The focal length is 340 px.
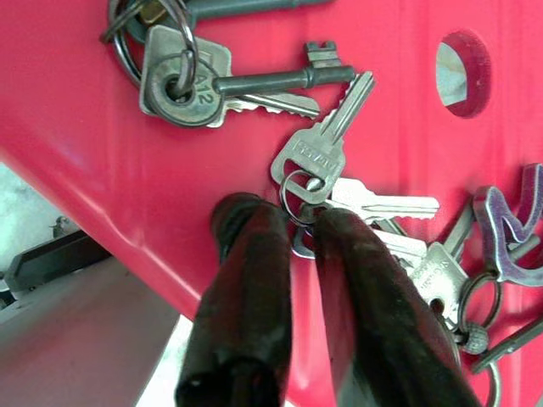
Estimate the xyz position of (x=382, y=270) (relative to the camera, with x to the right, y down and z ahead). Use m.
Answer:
(0.021, 0.013, 0.063)

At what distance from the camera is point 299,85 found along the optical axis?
0.099 metres

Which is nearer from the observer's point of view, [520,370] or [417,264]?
[417,264]

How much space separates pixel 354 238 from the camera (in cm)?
8.1

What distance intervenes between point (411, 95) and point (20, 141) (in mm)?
119

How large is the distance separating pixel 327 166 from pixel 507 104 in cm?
8.7

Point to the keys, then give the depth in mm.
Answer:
(340,181), 109 mm

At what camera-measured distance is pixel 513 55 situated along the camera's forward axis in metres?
0.134

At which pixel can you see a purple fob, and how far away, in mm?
[509,225], 127 mm

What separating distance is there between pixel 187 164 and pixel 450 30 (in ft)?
0.356

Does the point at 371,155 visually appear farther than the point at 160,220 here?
Yes

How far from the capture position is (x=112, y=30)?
3.25 inches

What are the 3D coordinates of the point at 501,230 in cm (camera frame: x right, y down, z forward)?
(8.6, 1.0, 12.5)

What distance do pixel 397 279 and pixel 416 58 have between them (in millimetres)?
89

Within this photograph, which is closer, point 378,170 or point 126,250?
point 126,250

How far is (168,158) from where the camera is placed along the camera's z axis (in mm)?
95

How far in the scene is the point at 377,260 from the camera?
0.216ft

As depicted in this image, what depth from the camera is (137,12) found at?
84 millimetres

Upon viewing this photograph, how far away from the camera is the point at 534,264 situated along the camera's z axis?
13.5 cm
